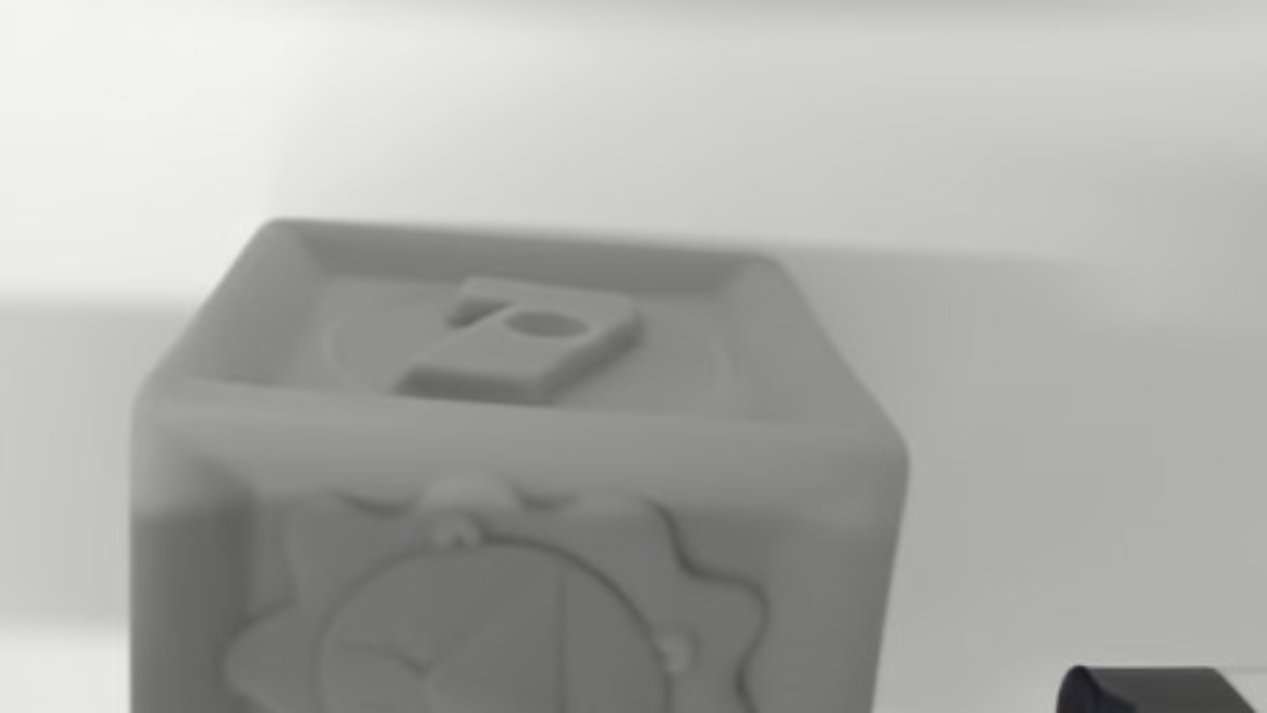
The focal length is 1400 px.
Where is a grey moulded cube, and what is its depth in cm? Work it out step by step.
Position in the image: (519, 522)
Opposite edges: (134, 604), (883, 604)
Span in pixels = 883 - 134 = 749 px
Physical span ≈ 5.3 cm
Distance = focal length * physical span / span in pixels = 1400 * 5.3 / 749 = 9.9 cm
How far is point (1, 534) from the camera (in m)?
0.158
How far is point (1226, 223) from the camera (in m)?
0.146
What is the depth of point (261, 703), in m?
0.103
